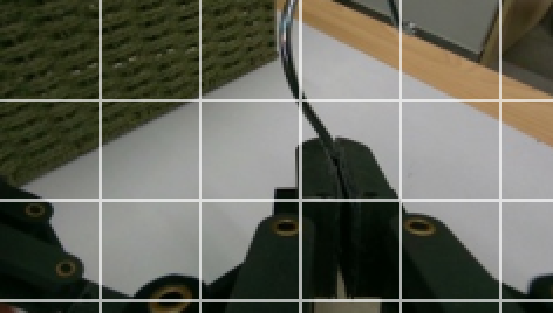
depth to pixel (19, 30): 20.6 centimeters
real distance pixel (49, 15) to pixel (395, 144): 23.4 centimeters
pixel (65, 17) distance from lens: 21.8 centimeters
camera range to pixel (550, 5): 151.0 centimeters
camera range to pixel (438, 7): 127.5 centimeters
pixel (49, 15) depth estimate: 21.1 centimeters
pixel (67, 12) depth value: 21.7 centimeters
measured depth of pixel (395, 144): 26.3 centimeters
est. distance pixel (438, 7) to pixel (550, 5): 67.7 centimeters
